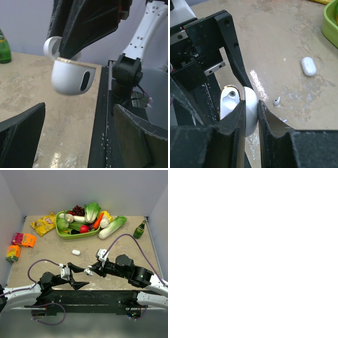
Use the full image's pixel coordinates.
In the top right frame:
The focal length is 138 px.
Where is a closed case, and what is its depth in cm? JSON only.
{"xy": [308, 66], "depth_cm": 43.3}
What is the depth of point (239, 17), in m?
0.558
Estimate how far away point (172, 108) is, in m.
0.415
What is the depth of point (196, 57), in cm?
20.6
